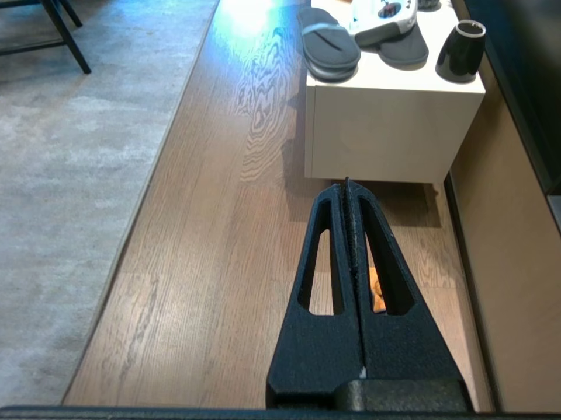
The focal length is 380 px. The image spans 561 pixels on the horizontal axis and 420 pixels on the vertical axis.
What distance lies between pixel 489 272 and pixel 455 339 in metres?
0.181

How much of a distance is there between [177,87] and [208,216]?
61.4cm

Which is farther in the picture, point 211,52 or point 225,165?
point 211,52

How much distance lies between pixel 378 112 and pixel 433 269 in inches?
17.50

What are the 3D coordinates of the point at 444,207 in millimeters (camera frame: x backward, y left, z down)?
(-1079, -488, -7)

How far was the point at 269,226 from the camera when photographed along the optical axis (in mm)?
1055

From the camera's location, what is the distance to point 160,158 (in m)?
1.219

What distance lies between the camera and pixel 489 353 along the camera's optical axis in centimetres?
79.4

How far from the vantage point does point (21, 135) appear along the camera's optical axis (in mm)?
1293

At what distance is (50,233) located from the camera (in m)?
1.065

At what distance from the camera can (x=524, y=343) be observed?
0.663 meters

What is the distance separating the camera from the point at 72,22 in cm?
172.5

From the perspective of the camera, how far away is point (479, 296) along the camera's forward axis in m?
0.852

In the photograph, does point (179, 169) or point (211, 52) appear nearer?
point (179, 169)

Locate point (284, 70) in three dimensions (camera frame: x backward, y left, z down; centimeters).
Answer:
(-148.5, -1.6, -55.3)

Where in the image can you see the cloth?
(376, 292)

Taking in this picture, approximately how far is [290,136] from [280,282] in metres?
0.535

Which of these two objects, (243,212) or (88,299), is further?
(243,212)
